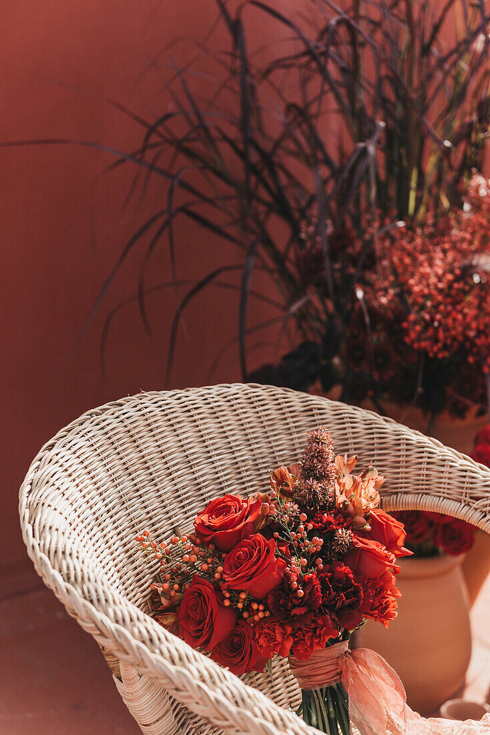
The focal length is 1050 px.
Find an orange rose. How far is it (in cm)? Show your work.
Pixel: (370, 558)
Edges: (349, 551), (399, 570)
Size in pixels = sqrt((399 - 349)^2 + (570 - 551)^2) = 53 px
Physical size: about 5.3 cm
Depth = focal length * physical size / size in pixels = 1050 * 5.3 / 53 = 105.0 cm
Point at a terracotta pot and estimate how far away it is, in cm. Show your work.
Pixel: (426, 632)
Edges: (422, 713), (432, 557)
Size in pixels = sqrt((432 - 422)^2 + (713 - 557)^2) = 156 px
Physical size: about 23.3 cm
Depth = focal length * physical size / size in pixels = 1050 * 23.3 / 156 = 156.8 cm
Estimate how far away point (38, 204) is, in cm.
187.8
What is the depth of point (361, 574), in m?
1.03
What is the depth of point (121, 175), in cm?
198.5
